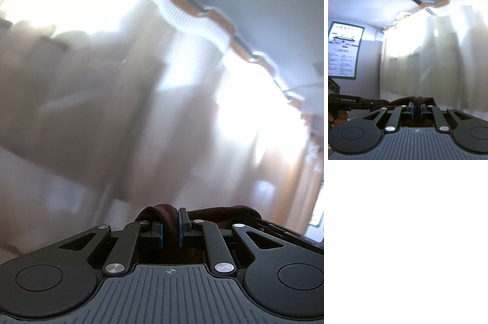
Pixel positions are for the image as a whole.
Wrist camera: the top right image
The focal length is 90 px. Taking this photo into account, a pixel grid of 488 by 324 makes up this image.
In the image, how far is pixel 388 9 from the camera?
752 mm

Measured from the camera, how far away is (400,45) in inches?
35.80

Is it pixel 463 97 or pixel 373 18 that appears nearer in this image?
pixel 463 97

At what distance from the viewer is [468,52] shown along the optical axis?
1.395 feet

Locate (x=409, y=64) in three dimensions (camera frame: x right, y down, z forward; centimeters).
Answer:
(1.3, -13.5, 80.4)

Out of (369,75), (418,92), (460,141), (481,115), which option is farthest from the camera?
(369,75)

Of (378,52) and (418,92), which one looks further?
(378,52)

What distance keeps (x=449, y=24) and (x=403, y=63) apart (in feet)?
1.759

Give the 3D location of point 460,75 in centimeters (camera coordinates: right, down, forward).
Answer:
(31.1, -3.1, 48.0)

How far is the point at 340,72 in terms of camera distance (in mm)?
888

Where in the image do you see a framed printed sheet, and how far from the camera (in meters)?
[341, 50], 0.866 meters

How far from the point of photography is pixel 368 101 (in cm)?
25.7

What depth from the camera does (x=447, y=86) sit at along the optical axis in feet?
1.794

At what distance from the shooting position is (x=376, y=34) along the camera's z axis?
1.127m

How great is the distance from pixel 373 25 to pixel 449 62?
1.135m

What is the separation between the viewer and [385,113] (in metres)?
0.080

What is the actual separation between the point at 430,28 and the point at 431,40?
0.117 m

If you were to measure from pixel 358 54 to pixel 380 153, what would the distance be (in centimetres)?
122.4
